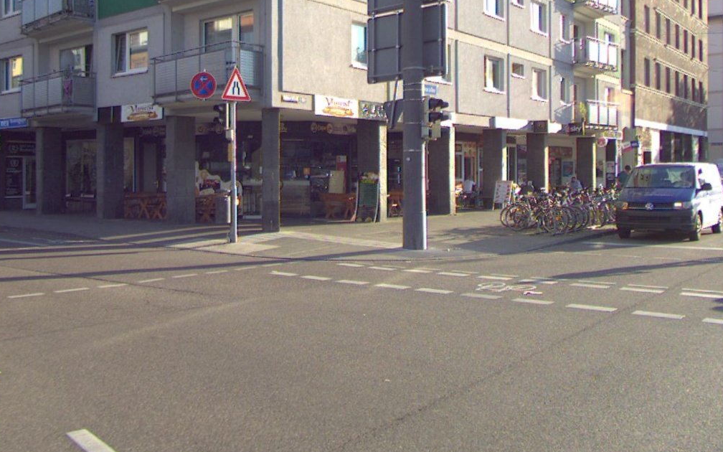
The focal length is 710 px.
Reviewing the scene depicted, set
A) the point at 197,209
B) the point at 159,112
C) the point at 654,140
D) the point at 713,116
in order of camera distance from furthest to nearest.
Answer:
the point at 713,116, the point at 654,140, the point at 197,209, the point at 159,112

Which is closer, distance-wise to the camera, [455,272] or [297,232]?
[455,272]

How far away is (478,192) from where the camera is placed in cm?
3031

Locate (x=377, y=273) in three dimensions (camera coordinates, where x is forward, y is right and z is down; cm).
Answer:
(1164, 23, 73)

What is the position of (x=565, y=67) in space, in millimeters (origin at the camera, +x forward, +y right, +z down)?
(33716, 9173, -6975)

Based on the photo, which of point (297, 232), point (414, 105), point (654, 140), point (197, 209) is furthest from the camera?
point (654, 140)

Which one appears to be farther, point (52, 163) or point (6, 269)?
point (52, 163)

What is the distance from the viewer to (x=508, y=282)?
10.7 meters

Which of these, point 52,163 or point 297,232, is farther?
point 52,163

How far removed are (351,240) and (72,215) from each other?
11.7 metres

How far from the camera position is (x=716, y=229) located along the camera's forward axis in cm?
2153

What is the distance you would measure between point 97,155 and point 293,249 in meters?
10.4

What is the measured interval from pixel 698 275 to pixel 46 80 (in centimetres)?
1897

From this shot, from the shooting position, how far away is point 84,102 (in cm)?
2149

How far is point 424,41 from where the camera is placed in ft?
50.5

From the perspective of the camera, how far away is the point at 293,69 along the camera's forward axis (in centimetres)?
1807

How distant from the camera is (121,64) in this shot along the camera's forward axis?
21.2 m

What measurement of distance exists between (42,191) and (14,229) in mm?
4567

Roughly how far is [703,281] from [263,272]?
6.41 m

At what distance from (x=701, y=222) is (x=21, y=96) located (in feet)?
68.4

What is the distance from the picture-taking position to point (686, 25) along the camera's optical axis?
5282 centimetres

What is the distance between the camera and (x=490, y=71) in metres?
27.9

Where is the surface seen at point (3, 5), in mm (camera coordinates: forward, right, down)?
(25287, -13743, -8115)
